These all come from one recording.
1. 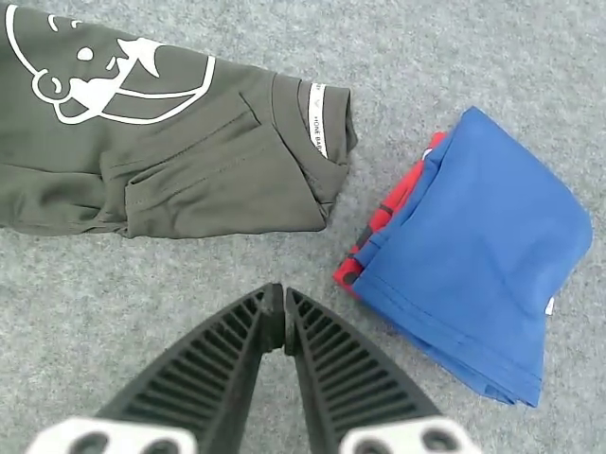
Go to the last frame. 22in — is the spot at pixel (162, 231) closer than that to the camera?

yes

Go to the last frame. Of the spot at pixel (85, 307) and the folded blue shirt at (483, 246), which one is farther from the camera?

the folded blue shirt at (483, 246)

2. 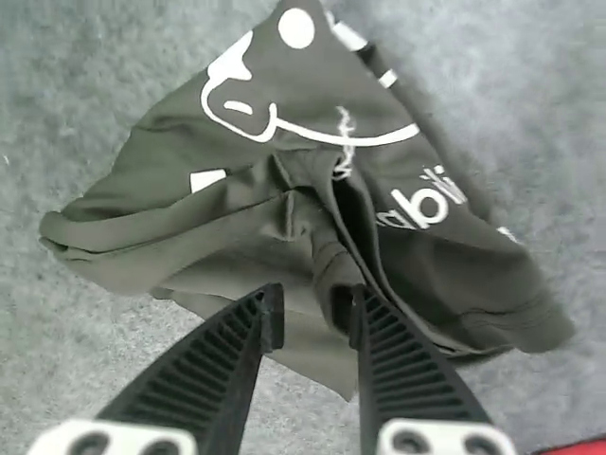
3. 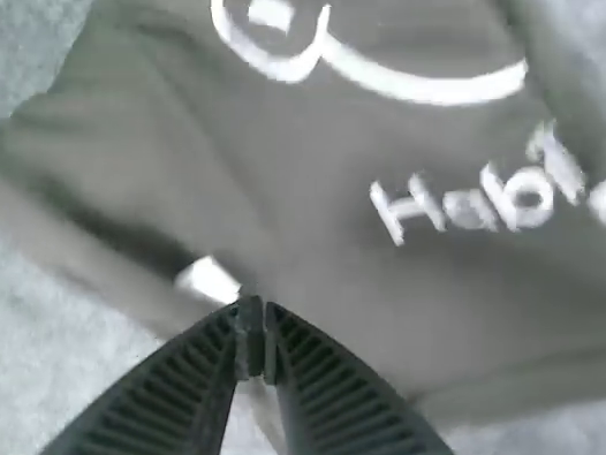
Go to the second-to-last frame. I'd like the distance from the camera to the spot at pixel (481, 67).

about 7.1in

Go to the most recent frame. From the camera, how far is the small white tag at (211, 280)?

about 6.6in

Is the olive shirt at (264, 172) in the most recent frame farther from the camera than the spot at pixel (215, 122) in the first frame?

no

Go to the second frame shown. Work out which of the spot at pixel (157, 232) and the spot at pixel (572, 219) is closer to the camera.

the spot at pixel (157, 232)

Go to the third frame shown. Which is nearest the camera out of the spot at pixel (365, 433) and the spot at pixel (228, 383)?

the spot at pixel (365, 433)

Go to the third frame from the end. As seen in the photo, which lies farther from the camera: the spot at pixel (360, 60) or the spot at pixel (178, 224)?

the spot at pixel (360, 60)

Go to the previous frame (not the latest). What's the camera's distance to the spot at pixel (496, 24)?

about 6.9in

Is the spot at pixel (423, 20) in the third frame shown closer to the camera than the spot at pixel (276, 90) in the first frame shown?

yes

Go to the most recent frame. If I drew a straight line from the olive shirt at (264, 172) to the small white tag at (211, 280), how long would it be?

about 1.5in

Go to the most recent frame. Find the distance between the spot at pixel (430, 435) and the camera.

about 3.4in

